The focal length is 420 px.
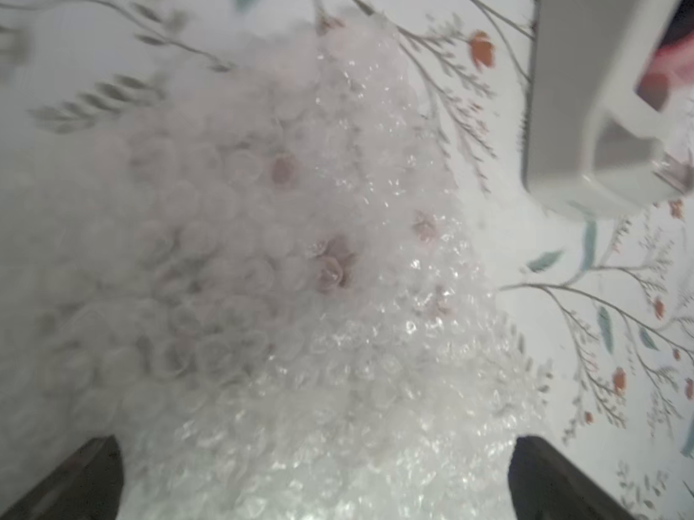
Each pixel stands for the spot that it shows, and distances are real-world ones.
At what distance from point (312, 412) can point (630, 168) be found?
0.449 ft

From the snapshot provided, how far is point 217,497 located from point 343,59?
0.12 metres

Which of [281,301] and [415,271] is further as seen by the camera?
[415,271]

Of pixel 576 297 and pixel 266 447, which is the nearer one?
pixel 266 447

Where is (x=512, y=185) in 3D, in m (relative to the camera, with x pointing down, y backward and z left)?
(-0.028, -0.164, -0.063)

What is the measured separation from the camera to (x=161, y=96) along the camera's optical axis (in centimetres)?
9.8

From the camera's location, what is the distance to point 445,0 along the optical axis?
0.478 feet

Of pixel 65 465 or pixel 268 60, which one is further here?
pixel 268 60

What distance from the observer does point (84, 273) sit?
0.300 feet

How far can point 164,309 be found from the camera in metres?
0.10

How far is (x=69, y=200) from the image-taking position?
0.09 meters

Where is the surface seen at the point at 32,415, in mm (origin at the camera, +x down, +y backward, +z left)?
(30, -88, 66)

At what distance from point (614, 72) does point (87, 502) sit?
7.88 inches

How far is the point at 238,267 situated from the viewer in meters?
0.11

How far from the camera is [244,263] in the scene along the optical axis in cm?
11.0

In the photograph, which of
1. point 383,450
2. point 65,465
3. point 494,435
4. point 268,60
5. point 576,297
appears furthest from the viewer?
point 576,297

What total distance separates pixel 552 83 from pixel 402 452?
14.7 centimetres

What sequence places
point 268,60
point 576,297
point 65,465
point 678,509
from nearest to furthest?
point 65,465
point 268,60
point 576,297
point 678,509

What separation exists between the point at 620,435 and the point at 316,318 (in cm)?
17.0

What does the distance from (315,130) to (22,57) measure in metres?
0.07

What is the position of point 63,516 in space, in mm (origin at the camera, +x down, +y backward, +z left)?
(42, -76, 50)

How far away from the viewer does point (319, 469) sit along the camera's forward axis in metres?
0.12

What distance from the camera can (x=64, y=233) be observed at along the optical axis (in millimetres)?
89
